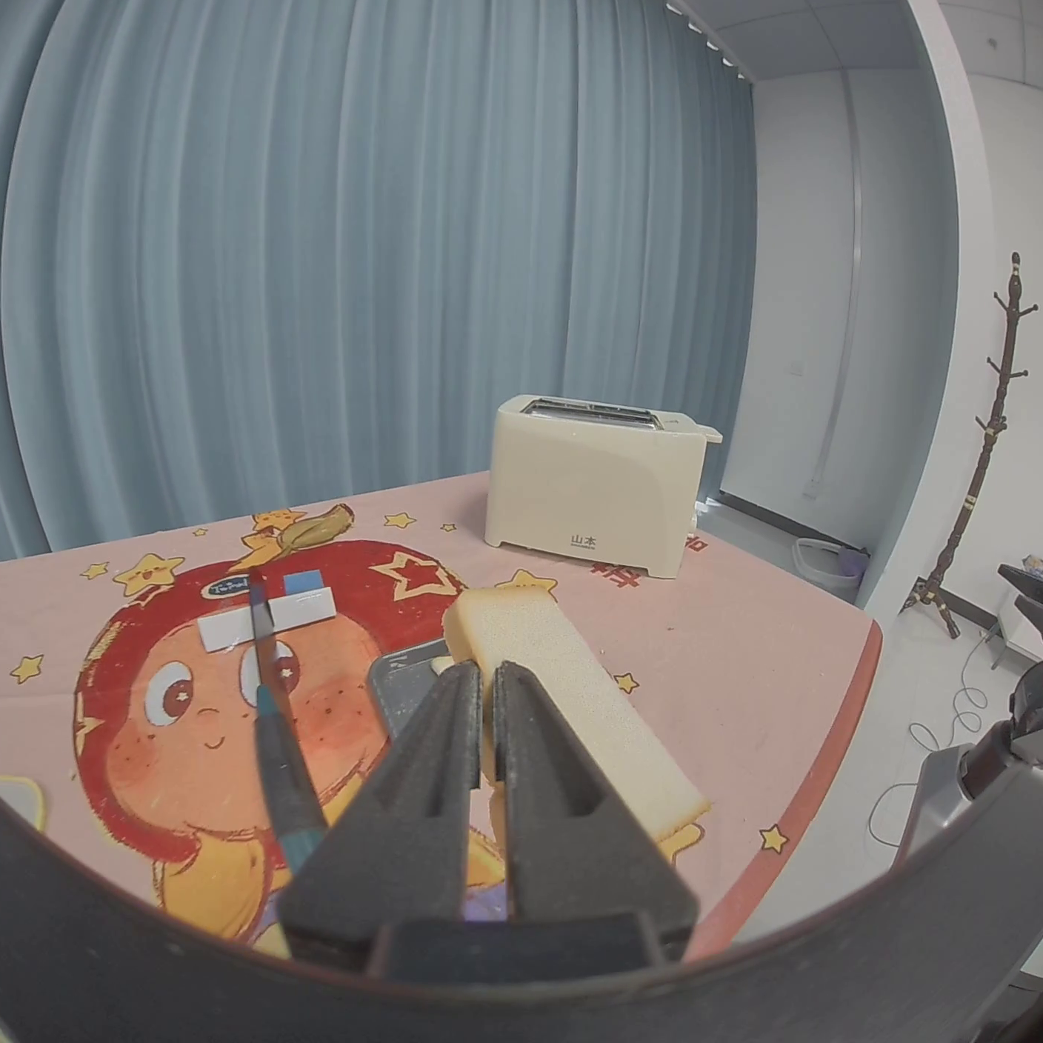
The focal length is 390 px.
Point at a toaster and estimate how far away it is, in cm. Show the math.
Position in the image: (587, 480)
Opposite edges: (491, 461), (695, 500)
Span in the image = sqrt((695 - 491)^2 + (500 - 461)^2) = 208 px
Physical span ≈ 21.7 cm
Depth = focal length * physical span / span in the image = 390 * 21.7 / 208 = 40.7 cm
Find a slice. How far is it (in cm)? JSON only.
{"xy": [492, 626], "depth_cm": 9.0}
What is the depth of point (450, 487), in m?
0.606
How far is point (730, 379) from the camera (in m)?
2.027
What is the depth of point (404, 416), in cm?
109.4
